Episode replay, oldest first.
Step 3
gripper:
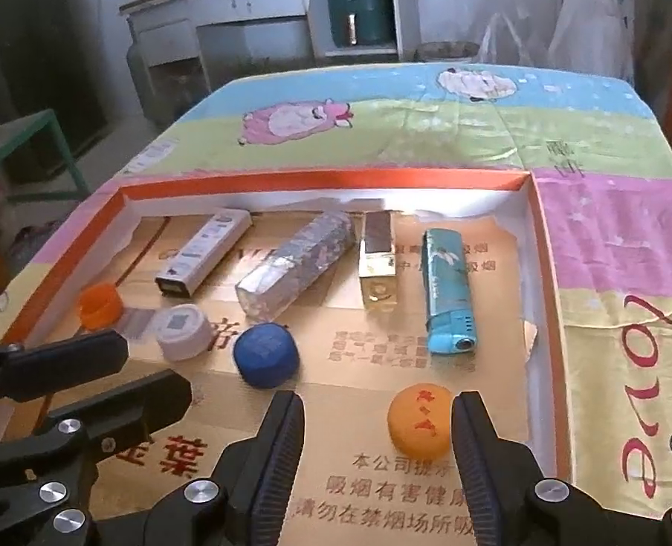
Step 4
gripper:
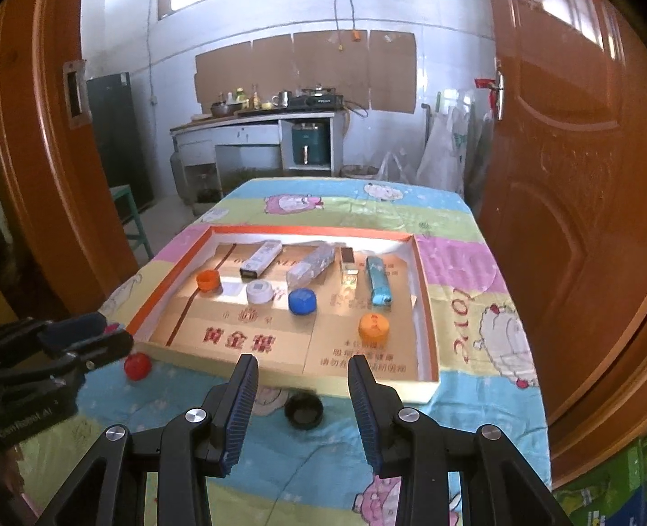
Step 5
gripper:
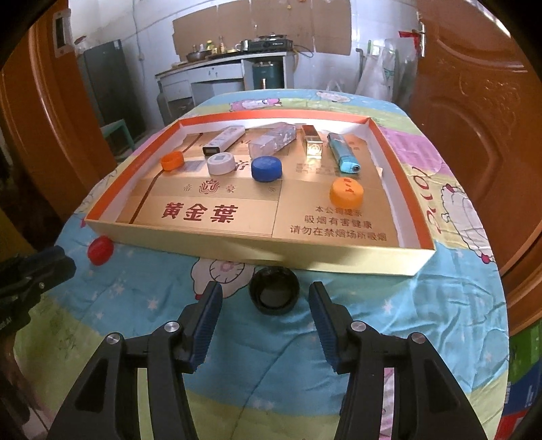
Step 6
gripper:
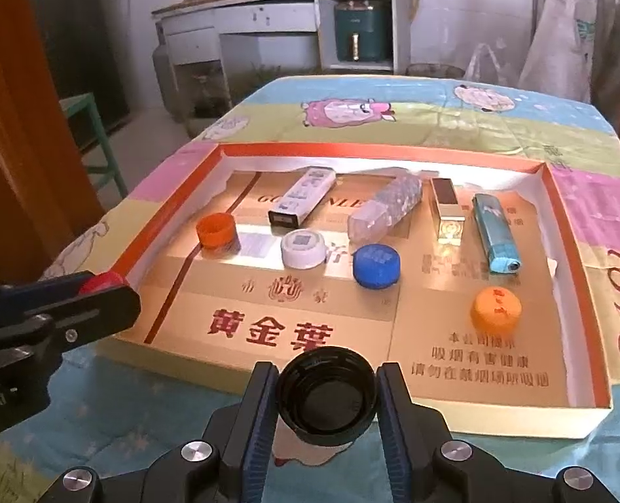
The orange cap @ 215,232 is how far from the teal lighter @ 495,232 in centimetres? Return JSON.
{"result_cm": 19.9}

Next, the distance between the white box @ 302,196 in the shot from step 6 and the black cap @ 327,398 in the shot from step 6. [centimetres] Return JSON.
{"result_cm": 21.9}

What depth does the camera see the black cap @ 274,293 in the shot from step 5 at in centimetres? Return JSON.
{"result_cm": 12.5}

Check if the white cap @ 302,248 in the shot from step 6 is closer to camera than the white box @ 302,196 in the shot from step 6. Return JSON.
{"result": true}

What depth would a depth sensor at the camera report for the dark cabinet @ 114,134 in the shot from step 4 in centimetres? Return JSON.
{"result_cm": 182.9}

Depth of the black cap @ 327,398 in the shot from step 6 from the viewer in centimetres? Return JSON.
{"result_cm": 11.3}

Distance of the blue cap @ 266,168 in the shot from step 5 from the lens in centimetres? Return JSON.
{"result_cm": 18.5}

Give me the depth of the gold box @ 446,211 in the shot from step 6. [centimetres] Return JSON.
{"result_cm": 27.1}

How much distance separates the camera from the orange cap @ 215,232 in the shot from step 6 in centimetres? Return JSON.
{"result_cm": 29.0}

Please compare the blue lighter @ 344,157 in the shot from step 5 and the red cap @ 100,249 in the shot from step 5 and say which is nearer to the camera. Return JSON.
{"result": "red cap"}

